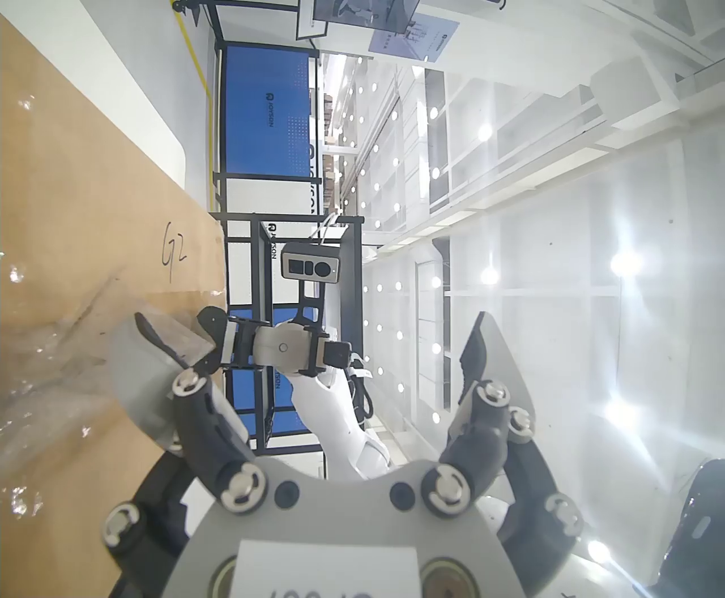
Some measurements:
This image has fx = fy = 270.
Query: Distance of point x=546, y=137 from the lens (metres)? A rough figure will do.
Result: 3.65 metres
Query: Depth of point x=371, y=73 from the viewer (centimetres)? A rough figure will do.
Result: 422 centimetres
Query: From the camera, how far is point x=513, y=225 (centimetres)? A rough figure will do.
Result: 415 centimetres
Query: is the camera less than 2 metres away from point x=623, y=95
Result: no
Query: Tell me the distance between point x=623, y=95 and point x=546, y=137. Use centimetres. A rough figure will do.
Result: 97 centimetres
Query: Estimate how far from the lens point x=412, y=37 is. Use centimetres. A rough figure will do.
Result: 270 centimetres
